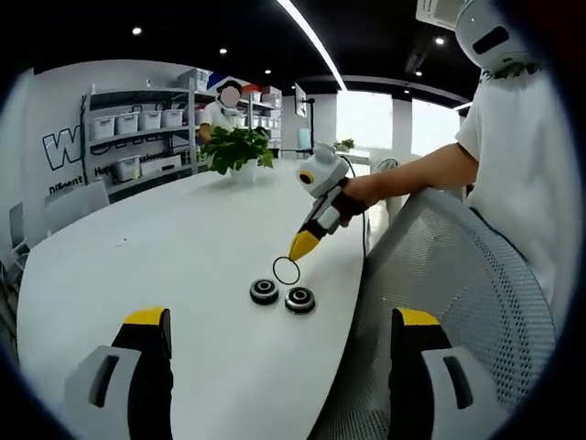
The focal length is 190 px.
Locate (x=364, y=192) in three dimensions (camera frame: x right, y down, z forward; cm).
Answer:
(13.0, -5.5, 31.3)

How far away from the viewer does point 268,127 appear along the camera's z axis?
4117mm

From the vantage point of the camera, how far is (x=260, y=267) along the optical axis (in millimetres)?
353

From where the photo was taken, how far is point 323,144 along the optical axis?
293mm

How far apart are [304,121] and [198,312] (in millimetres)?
6135

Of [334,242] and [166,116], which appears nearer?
[334,242]

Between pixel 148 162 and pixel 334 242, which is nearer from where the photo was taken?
pixel 334 242

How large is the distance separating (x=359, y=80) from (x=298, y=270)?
18.383 feet

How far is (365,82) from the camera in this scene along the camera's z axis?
158.77 inches

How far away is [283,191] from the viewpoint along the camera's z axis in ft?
2.700

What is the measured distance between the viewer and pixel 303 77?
4108mm

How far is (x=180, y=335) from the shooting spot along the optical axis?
0.655 ft

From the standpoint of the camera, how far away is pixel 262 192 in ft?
2.690

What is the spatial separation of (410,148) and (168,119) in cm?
594.9

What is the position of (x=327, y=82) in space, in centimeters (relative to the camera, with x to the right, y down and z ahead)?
(115.1, -427.6, 462.3)

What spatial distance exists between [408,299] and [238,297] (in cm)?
24.4

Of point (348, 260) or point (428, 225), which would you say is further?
point (348, 260)

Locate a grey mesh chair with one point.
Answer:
[449, 266]

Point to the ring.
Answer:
(286, 270)
